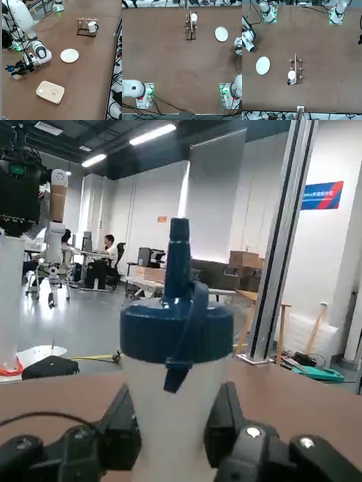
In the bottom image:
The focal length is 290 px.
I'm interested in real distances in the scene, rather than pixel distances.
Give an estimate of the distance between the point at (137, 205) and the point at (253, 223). approximately 2.93 meters
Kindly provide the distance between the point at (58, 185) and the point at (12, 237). approximately 0.40 meters
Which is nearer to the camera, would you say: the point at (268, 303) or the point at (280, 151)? the point at (268, 303)
